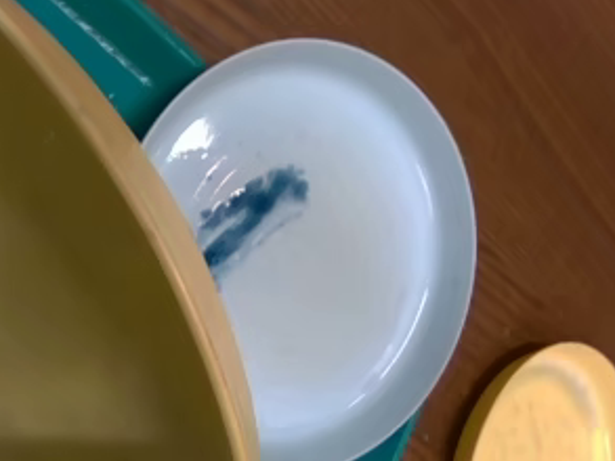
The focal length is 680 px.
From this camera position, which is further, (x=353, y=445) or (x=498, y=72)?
(x=498, y=72)

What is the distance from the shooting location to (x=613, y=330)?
1.641 feet

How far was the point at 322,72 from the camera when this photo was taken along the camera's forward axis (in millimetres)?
308

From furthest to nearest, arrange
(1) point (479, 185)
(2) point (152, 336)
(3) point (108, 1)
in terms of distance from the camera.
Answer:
(1) point (479, 185) → (3) point (108, 1) → (2) point (152, 336)

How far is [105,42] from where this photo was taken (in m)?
0.268

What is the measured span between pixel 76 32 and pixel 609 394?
1.312 feet

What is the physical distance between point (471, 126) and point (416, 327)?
13.2cm

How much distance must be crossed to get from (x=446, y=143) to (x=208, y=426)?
0.865ft

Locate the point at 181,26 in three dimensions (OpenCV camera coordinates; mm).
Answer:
(-55, -88, 296)

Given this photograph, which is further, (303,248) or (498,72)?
(498,72)

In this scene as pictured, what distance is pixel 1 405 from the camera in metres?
0.117

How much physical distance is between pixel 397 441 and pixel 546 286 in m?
0.165

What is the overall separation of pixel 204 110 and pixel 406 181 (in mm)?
111

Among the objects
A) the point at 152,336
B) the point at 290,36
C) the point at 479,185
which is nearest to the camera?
the point at 152,336

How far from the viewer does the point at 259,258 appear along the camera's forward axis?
11.85 inches

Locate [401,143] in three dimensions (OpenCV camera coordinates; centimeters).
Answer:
(4.5, -4.2, 33.7)

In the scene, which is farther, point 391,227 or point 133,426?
point 391,227

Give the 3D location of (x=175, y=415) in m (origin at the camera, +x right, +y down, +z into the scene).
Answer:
(-0.021, 0.030, 0.106)

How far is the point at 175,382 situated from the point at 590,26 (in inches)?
18.72

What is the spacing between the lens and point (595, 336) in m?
0.484

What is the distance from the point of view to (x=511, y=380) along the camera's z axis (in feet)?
1.314

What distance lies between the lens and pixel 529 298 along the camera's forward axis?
0.439 metres

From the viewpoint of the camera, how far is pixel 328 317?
1.064 feet
